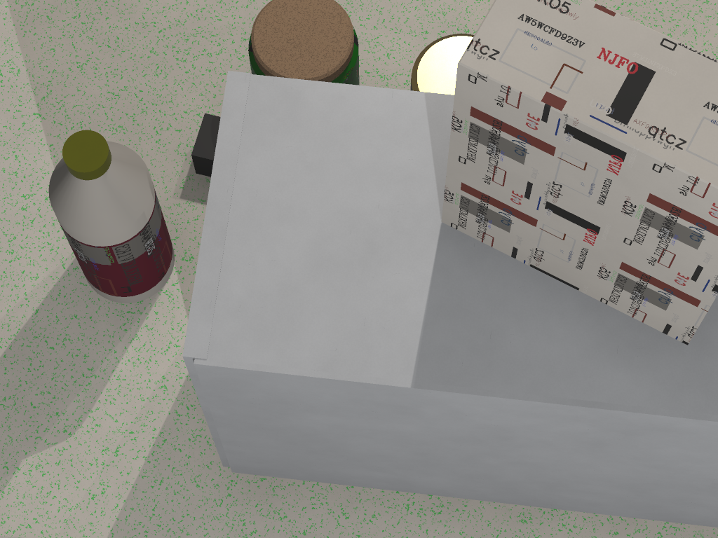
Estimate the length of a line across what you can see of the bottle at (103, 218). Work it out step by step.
True size: about 6.8 cm
Edges: (66, 236), (156, 194)
Size in the image = sqrt((156 - 66)^2 + (236 - 194)^2) = 99 px
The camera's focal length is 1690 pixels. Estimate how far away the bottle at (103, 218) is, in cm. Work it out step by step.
Distance = focal length * true size / size in the image = 1690 * 6.8 / 99 = 116.1 cm
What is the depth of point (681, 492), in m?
1.123
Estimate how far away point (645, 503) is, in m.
1.167
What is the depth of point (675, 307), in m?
0.929
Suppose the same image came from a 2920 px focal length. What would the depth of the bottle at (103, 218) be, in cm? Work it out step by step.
Distance = focal length * true size / size in the image = 2920 * 6.8 / 99 = 200.6 cm
